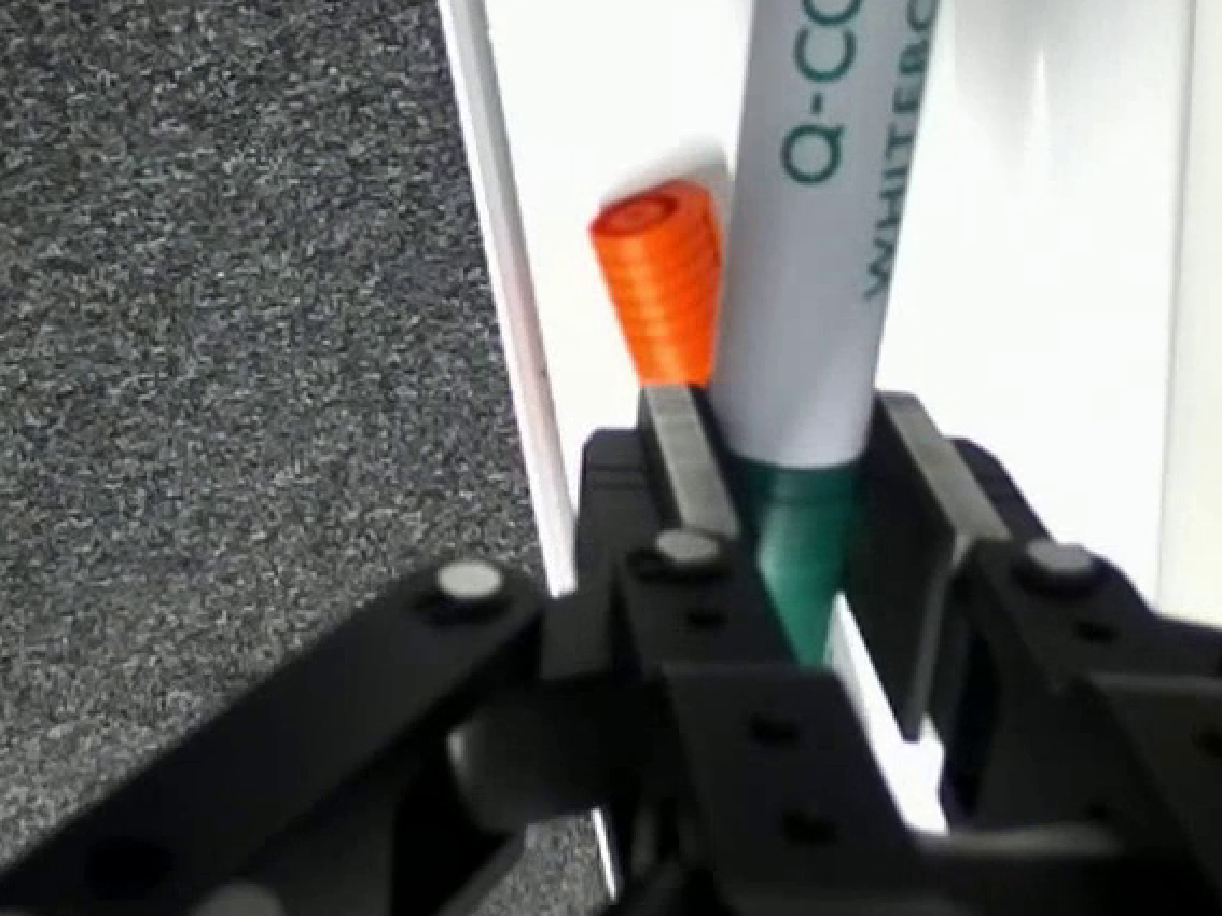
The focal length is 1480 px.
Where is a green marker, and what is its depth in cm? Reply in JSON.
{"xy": [837, 85], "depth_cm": 14.5}
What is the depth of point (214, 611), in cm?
104.5
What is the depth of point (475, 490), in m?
1.034
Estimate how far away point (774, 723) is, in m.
0.099
